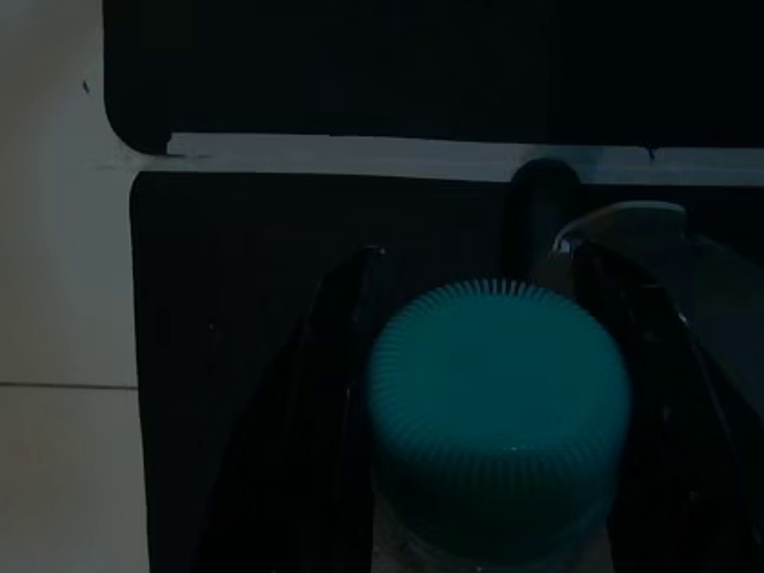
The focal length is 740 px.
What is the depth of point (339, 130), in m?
0.61
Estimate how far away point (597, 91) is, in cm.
59.4
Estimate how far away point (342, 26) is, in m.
0.60
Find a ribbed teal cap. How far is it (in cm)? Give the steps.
Position in the image: (497, 386)
Endpoints: (499, 281), (499, 562)
Size in pixels = 562 - 281 = 281 px
Physical size ≈ 2.9 cm
Depth = focal length × physical size / size in pixels = 740 × 2.9 / 281 = 7.6 cm
